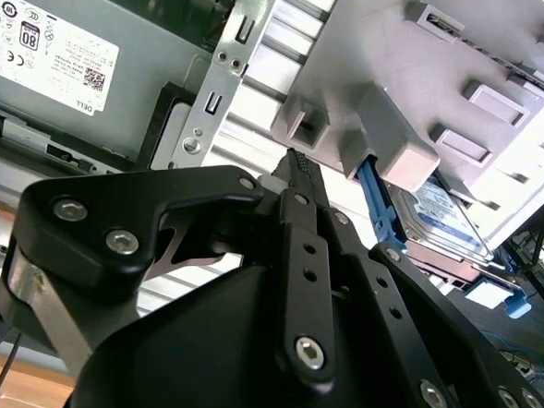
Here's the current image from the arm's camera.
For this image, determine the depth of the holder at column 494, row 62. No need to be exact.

32 centimeters

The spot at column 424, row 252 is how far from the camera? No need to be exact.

24 centimeters

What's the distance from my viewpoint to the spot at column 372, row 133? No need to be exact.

28 centimeters

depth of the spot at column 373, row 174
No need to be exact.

31 centimeters

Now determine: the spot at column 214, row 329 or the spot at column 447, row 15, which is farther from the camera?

the spot at column 447, row 15

